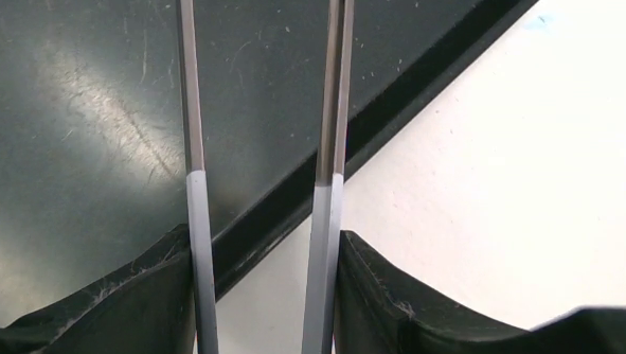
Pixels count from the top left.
Operator: In this image, which is closer: point (236, 329) or point (572, 149)? Return JSON.
Robot: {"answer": "point (236, 329)"}
Operator: Which one is more in the foreground, point (475, 164) or point (22, 167)? Return JSON.
Robot: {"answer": "point (22, 167)"}
Operator: Given point (485, 154) and point (16, 109), return the one farther from the camera. Return JSON.
Robot: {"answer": "point (485, 154)"}
Operator: Let me know the depth of point (485, 189). Answer in cm. Return JSON.
Robot: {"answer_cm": 23.4}
